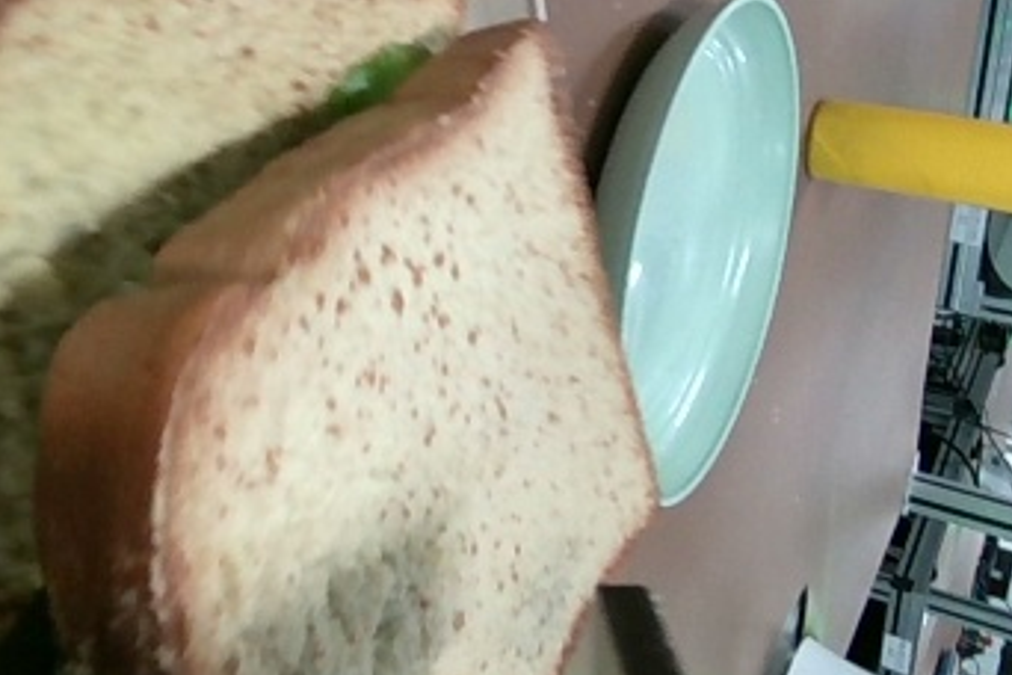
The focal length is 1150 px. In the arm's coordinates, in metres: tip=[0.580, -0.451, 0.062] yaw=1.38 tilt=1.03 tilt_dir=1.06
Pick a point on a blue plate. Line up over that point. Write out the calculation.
Blue plate: pixel (699, 170)
Where the gripper would land: (346, 633)
Error right in the picture ≈ 0.342 m
Error up in the picture ≈ -0.044 m, after correcting for the viewing angle (in raw pixels, the point is above the landing spot)
Picture right, in the arm's axes = (cos(yaw), sin(yaw)) = (cos(1.38), sin(1.38)) = (0.190, 0.982)
Picture up, in the arm's axes = (-sin(yaw), cos(yaw)) = (-0.982, 0.190)
Move = error right * picture right + error up * picture up = 0.342 * (0.190, 0.982) + (-0.044) * (-0.982, 0.190) = (0.108, 0.327) m
Goal = tip + move = (0.580, -0.451) + (0.108, 0.327) = (0.688, -0.124) m
Distance to move = sqrt(0.108^2 + 0.327^2) = 0.344 m
Lined up before moving (within 0.02 m)? 0.344 >= 0.02, so no
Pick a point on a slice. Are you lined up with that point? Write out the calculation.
Slice: pixel (344, 466)
Where the gripper would land: (346, 633)
Error right in the picture ≈ -0.005 m
Error up in the picture ≈ 0.033 m
Picture right, in the arm's axes = (cos(yaw), sin(yaw)) = (cos(1.38), sin(1.38)) = (0.190, 0.982)
Picture up, in the arm's axes = (-sin(yaw), cos(yaw)) = (-0.982, 0.190)
Move = error right * picture right + error up * picture up = -0.005 * (0.190, 0.982) + 0.033 * (-0.982, 0.190) = (-0.033, 0.001) m
Goal = tip + move = (0.580, -0.451) + (-0.033, 0.001) = (0.547, -0.450) m
Distance to move = sqrt((-0.033)^2 + 0.001^2) = 0.033 m
Lined up (within 0.02 m)? 0.033 >= 0.02, so no
